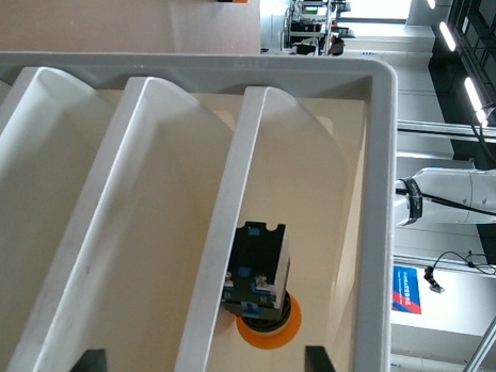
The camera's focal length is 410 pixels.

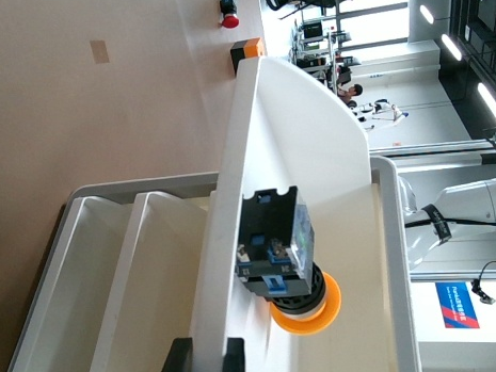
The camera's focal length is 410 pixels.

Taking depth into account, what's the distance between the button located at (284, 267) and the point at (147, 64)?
The 3D distance between the button located at (284, 267) and the point at (147, 64) comes to 459 millimeters.
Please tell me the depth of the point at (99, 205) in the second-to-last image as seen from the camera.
Relative to the camera, the point at (99, 205) in the second-to-last image sits at a depth of 192 millimeters.
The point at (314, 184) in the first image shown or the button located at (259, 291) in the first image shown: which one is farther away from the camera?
Of the point at (314, 184) in the first image shown and the button located at (259, 291) in the first image shown, the one with the larger depth is the point at (314, 184) in the first image shown.
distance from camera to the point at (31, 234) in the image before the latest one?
The depth of the point at (31, 234) in the image before the latest one is 239 millimeters.
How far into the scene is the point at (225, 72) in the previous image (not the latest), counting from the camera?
The point at (225, 72) in the previous image (not the latest) appears at a camera distance of 231 millimeters.
